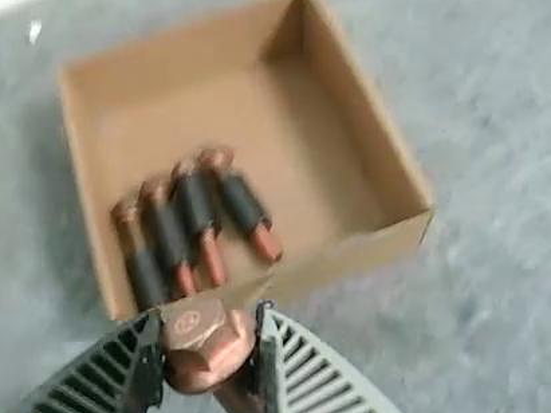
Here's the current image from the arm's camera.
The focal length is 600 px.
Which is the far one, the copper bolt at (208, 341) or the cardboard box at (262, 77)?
The cardboard box
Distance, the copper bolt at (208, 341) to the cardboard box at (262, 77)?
28.0cm
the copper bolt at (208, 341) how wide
1.8cm
